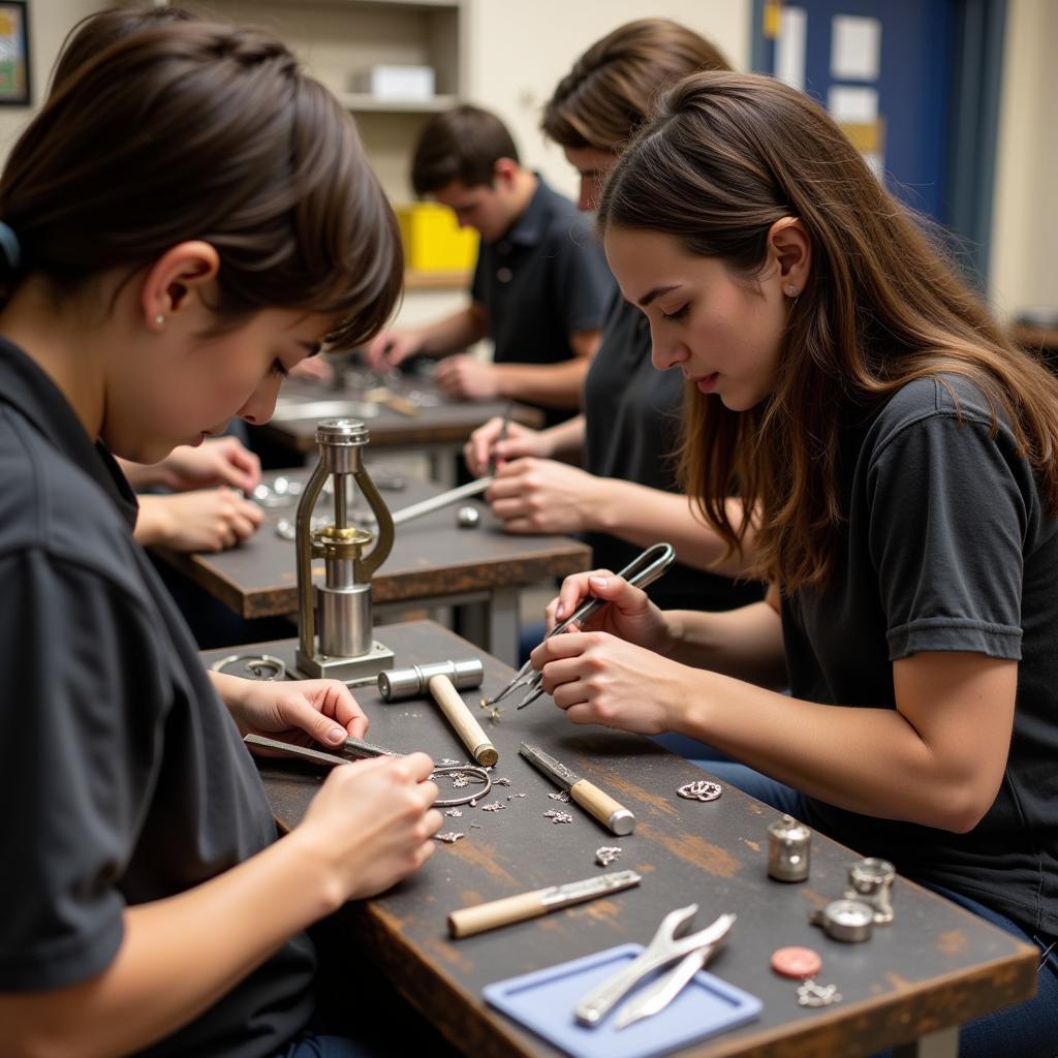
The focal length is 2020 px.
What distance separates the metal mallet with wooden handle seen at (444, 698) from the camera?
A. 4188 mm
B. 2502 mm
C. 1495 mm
C
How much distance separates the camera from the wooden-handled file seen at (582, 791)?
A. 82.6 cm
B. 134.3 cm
B
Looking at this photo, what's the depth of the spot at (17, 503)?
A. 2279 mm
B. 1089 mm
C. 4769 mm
B
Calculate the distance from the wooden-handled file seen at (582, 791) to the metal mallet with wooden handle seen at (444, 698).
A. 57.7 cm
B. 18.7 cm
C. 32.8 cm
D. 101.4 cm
B
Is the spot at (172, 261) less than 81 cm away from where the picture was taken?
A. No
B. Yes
A
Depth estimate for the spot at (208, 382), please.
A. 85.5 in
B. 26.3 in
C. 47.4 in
C
